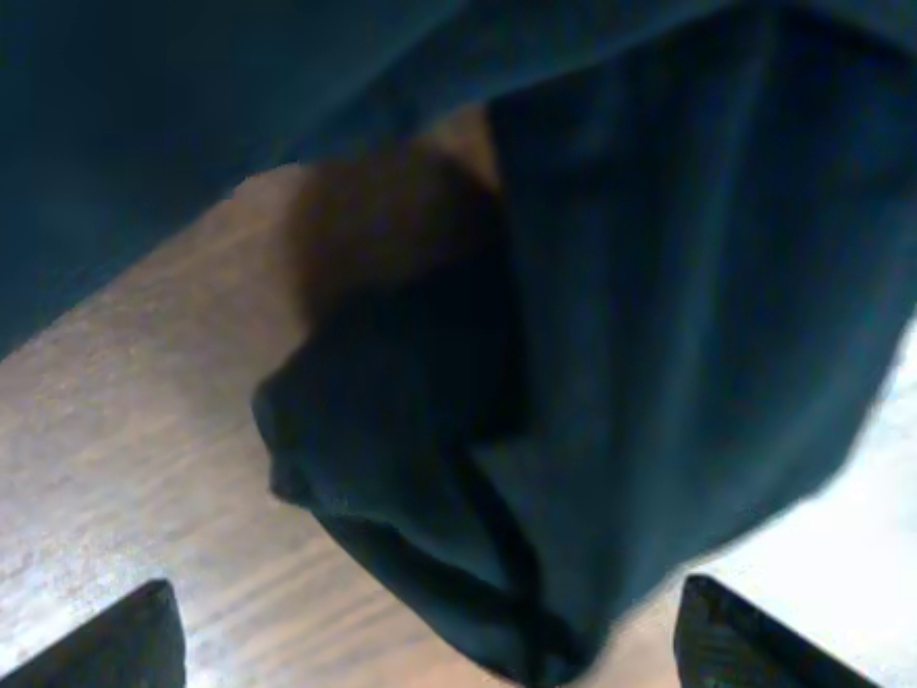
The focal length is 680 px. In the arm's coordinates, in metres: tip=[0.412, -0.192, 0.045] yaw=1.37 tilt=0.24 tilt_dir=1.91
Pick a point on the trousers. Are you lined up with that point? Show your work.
Trousers: pixel (558, 479)
Spot straight below the gripper: (405, 540)
Error right in the image ≈ 0.024 m
Error up in the image ≈ 0.012 m
Image right, in the arm's axes = (cos(yaw), sin(yaw)) = (cos(1.37), sin(1.37)) = (0.199, 0.980)
Image up, in the arm's axes = (-sin(yaw), cos(yaw)) = (-0.980, 0.199)
Move = error right × image right + error up × image up = 0.024 × (0.199, 0.980) + 0.012 × (-0.980, 0.199) = (-0.007, 0.026) m
Target = tip + move = (0.412, -0.192) + (-0.007, 0.026) = (0.405, -0.166) m
Length of the move = √((-0.007)² + 0.026²) = 0.027 m
Lined up (within 0.02 m)? 0.027 ≥ 0.02, so no
